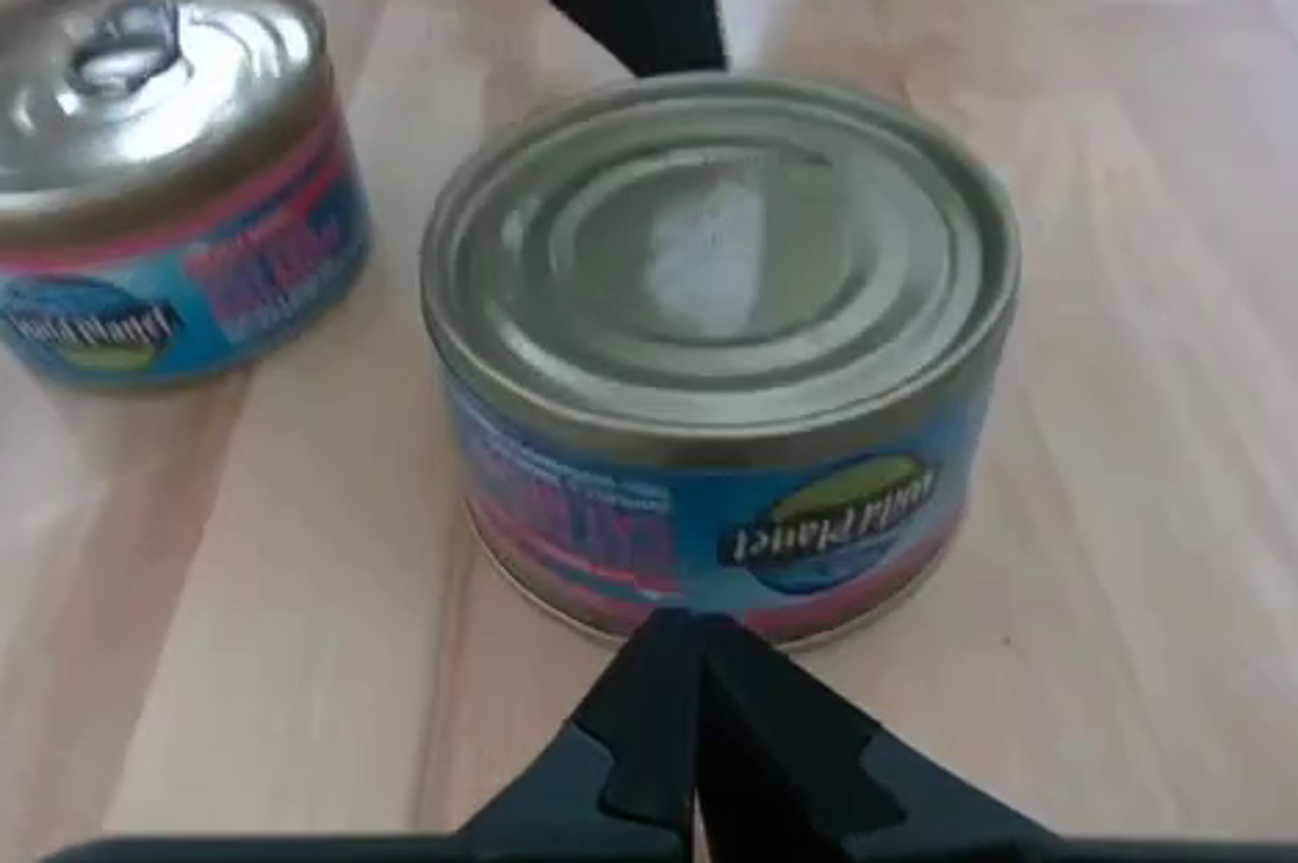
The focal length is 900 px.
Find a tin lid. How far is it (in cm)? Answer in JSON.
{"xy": [718, 266], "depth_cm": 11.4}
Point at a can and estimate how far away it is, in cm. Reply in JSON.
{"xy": [98, 150], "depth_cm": 14.8}
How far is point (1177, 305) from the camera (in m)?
0.166
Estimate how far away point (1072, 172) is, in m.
0.194
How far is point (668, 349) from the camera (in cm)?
10.6
